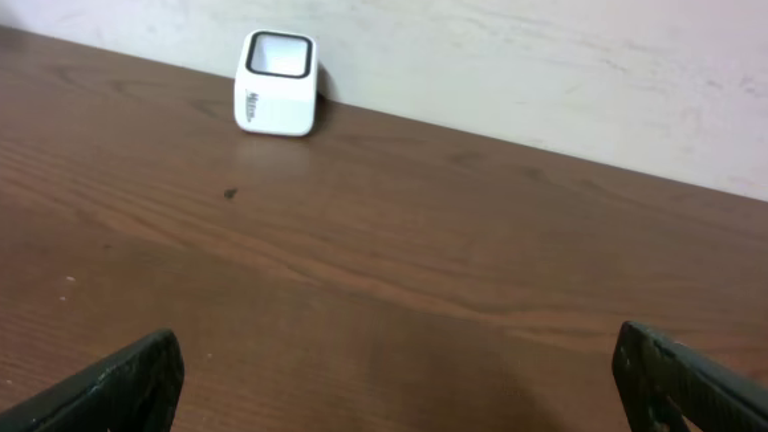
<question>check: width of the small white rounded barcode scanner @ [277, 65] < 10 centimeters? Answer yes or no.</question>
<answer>yes</answer>
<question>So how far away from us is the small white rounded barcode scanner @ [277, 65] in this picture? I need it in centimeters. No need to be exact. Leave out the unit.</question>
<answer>49</answer>
